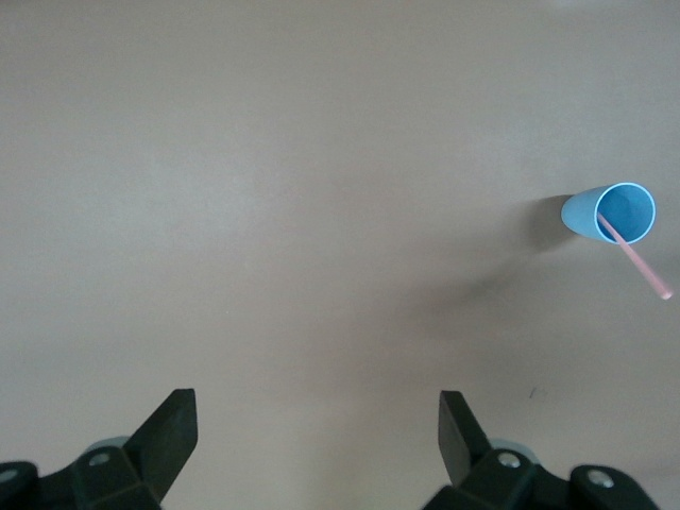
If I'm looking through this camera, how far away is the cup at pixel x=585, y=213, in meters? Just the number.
0.54
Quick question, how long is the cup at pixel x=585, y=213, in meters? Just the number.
0.12
